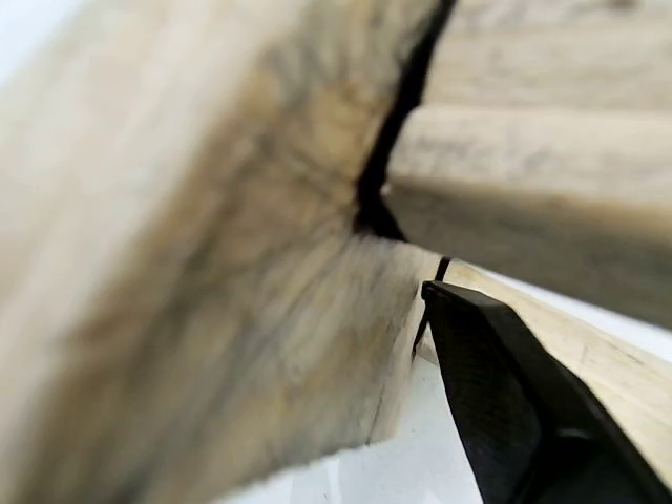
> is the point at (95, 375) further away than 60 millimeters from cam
No.
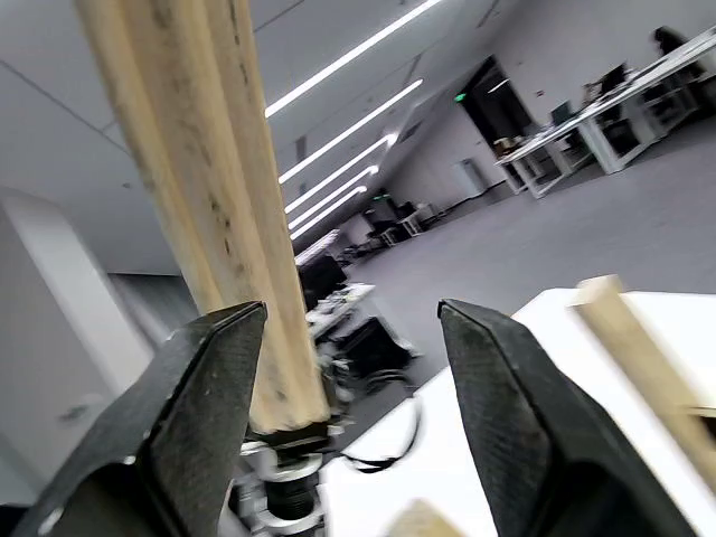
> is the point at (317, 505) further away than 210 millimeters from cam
Yes.
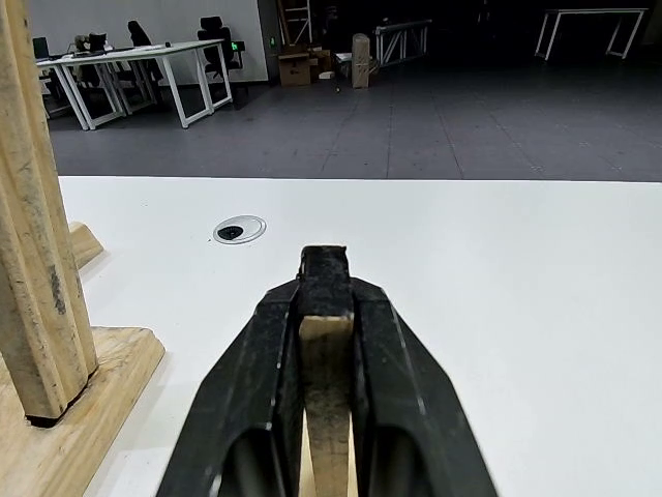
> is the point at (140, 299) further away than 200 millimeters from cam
Yes.
